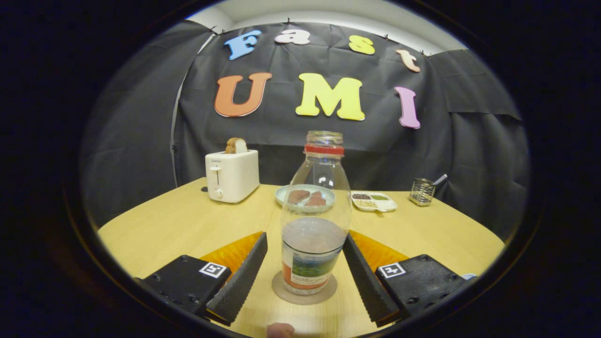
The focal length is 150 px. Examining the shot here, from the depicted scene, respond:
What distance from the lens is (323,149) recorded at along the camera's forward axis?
10.6cm

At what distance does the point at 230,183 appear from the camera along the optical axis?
16.08 inches

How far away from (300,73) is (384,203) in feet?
2.643

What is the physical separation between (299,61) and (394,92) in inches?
23.26

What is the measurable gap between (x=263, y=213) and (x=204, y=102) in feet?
2.528

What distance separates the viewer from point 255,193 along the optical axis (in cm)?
53.8

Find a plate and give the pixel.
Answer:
(283, 195)

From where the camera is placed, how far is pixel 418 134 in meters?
0.717

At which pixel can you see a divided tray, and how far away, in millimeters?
(373, 201), 486 millimeters

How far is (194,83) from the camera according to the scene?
0.580m

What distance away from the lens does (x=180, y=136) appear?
64.7 cm

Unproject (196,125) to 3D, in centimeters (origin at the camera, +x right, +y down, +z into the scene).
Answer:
(-58.9, -30.7, 64.2)

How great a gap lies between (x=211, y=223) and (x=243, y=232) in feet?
0.320

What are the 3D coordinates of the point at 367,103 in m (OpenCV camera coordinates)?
(0.336, -0.438, 0.686)

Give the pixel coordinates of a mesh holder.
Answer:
(421, 192)

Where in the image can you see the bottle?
(316,220)

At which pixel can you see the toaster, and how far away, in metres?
(232, 175), 0.406 metres

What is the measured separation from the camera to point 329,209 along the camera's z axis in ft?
0.345

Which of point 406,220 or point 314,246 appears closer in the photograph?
point 314,246

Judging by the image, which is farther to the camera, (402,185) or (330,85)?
(402,185)

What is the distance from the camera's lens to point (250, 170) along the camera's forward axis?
50.3 cm
